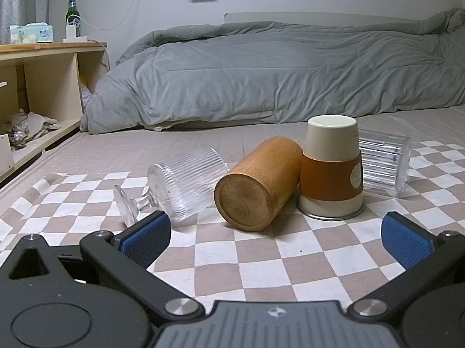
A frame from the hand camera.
A robot reported the wooden cup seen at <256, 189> as the less distant object compared with the green bottle seen at <73, 16>. Was that report accurate?
[A] no
[B] yes
[B]
For which would a laser rangefinder at the camera measure a shorter light flight time: the wooden cup or the green bottle seen at <73, 16>?
[A] the green bottle
[B] the wooden cup
[B]
After rotating the picture half a turn, is the wooden cup on the left or right of the green bottle seen at <73, 16>?
[A] left
[B] right
[A]
Claim one: the green bottle seen at <73, 16> sits left of the wooden cup. Claim two: the green bottle seen at <73, 16> sits right of the wooden cup. Which claim is true, the first claim or the second claim?
[A] the second claim
[B] the first claim
[B]
